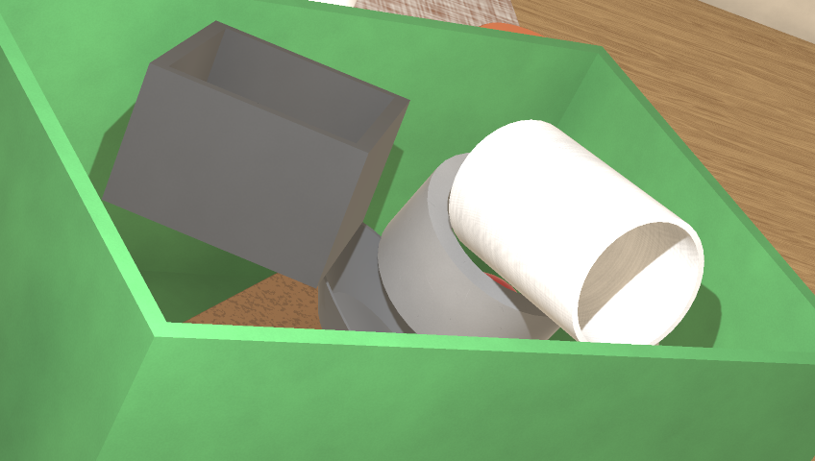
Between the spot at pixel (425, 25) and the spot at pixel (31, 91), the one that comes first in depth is the spot at pixel (31, 91).
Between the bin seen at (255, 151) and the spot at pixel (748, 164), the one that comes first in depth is the bin seen at (255, 151).
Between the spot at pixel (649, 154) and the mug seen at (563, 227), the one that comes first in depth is the mug seen at (563, 227).
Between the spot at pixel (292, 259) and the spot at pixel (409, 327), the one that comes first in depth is the spot at pixel (292, 259).
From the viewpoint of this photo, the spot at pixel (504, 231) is 96.7 centimeters away.
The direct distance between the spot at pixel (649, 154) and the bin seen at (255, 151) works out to 28.4 centimeters.
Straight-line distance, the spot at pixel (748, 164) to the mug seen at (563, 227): 254.5 centimeters.
